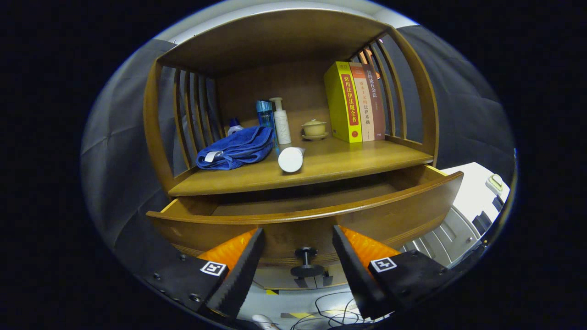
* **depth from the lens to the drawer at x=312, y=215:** 5.4 in
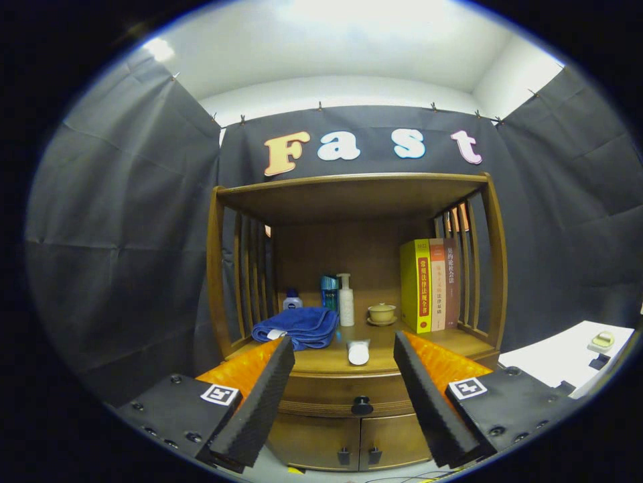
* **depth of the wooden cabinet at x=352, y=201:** 21.4 in
